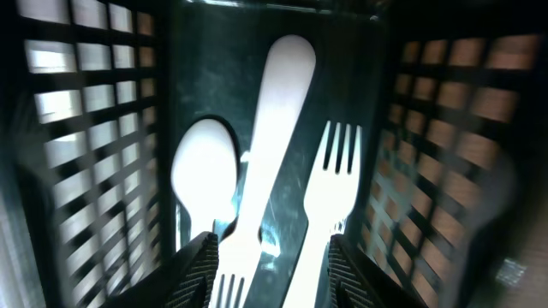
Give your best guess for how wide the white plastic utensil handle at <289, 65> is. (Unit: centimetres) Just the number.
1.8
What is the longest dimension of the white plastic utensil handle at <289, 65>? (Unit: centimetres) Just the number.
10.5
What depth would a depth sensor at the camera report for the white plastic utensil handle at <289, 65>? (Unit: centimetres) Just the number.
12.5
